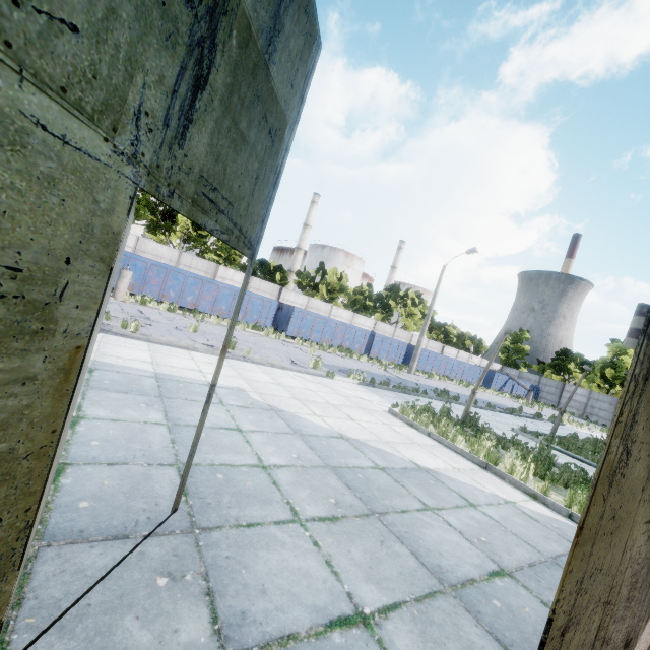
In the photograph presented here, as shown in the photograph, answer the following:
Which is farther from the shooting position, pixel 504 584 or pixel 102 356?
pixel 102 356

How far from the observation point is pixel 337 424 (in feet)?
21.8

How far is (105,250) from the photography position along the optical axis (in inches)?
47.4

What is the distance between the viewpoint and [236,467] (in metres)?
3.75

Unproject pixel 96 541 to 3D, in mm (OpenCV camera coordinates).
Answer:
(-1566, 1489, 2232)

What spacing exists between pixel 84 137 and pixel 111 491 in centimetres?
285

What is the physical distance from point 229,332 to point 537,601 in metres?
3.79

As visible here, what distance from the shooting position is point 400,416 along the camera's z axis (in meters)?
8.78

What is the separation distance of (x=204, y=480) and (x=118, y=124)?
320 cm

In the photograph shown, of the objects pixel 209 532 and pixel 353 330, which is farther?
pixel 353 330

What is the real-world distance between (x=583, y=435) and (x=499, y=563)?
2265 cm

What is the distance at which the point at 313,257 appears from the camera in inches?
2717

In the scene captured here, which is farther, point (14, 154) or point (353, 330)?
point (353, 330)

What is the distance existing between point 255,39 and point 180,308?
19046 millimetres

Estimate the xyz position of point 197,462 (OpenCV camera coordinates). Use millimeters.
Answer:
(-1412, 1524, 3600)

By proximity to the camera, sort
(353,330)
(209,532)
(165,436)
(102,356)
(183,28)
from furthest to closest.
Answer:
1. (353,330)
2. (102,356)
3. (165,436)
4. (209,532)
5. (183,28)

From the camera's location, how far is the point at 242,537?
2691 millimetres

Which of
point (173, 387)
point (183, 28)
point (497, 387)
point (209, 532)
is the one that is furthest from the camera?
point (497, 387)

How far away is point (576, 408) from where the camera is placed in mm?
41500

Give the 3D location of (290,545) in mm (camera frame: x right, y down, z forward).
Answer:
(-291, 1886, 2775)

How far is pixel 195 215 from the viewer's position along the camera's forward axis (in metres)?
1.66

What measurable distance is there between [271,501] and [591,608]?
101 inches

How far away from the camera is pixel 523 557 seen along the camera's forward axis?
3.78 metres
